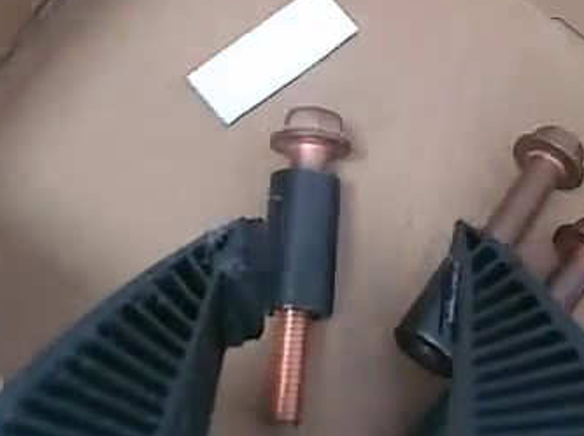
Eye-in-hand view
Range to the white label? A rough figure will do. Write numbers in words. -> twenty-two centimetres
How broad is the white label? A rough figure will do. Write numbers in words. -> two centimetres
